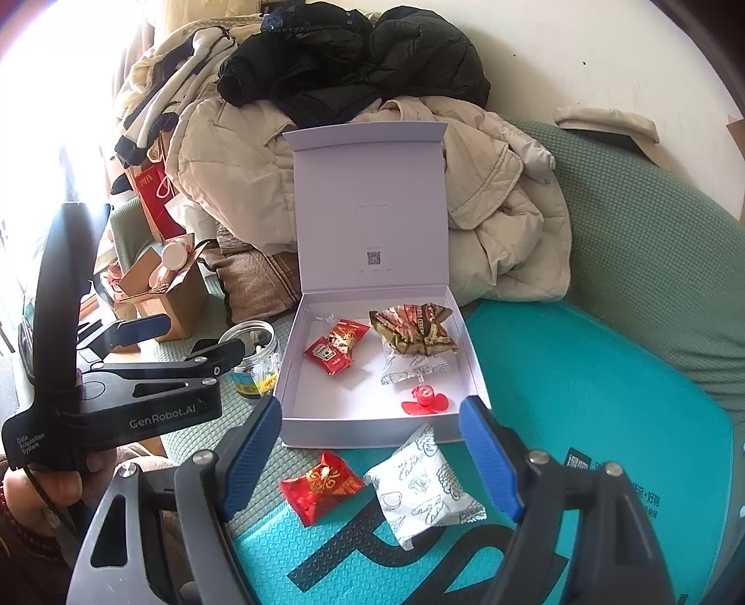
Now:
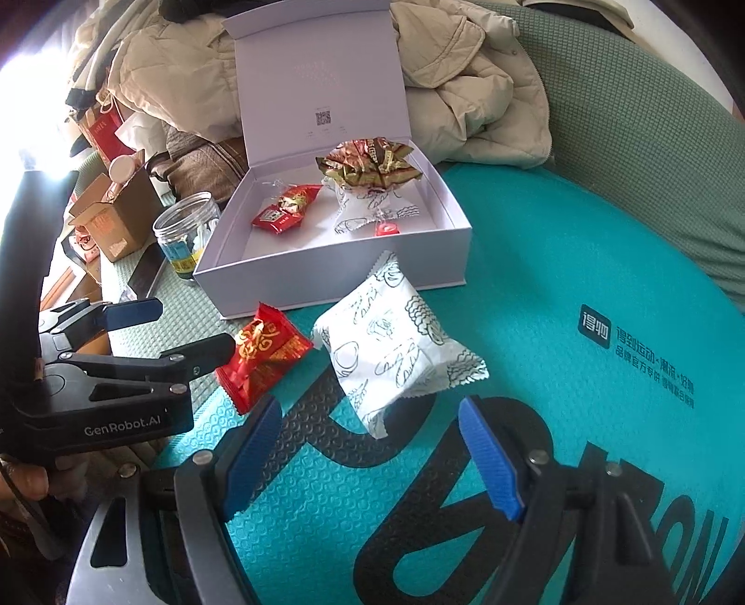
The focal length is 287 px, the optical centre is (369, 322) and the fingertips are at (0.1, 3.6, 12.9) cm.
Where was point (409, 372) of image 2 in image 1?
[434, 516]
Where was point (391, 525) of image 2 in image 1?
[410, 602]
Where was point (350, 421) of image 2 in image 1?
[388, 537]
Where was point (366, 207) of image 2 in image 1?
[409, 364]
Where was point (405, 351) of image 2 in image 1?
[434, 503]
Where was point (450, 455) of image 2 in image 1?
[453, 561]
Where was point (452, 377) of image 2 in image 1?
[462, 517]
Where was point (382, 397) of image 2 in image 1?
[414, 529]
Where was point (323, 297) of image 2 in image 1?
[370, 444]
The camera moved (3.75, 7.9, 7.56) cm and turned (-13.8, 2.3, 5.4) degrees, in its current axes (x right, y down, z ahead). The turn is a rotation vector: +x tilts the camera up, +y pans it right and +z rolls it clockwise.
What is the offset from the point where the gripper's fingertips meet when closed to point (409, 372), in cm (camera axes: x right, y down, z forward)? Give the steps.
In image 1: (434, 516)
Lens distortion: too large to triangulate
Estimated depth ~ 15.8 cm
Right of the camera = (x - centre x) * depth / focal length = (409 - 369) * 15.8 / 287 = 2.2 cm
Down from the camera = (y - centre y) * depth / focal length = (372 - 322) * 15.8 / 287 = 2.8 cm
From the fingertips = (right, down, depth) - fingertips = (2.2, 2.8, 15.8) - (0.1, 3.6, 12.9) = (2.1, -0.8, 2.9) cm
If I closed now, would that point be between the fingertips? no
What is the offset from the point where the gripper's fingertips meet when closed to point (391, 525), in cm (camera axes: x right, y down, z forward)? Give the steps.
In image 1: (410, 602)
Lens distortion: too large to triangulate
Estimated depth ~ 14.3 cm
Right of the camera ~ 1.4 cm
Down from the camera ~ 12.4 cm
From the fingertips = (right, down, depth) - fingertips = (1.4, 12.4, 14.3) - (0.1, 3.6, 12.9) = (1.3, 8.8, 1.4) cm
If I closed now, would that point be between the fingertips? no
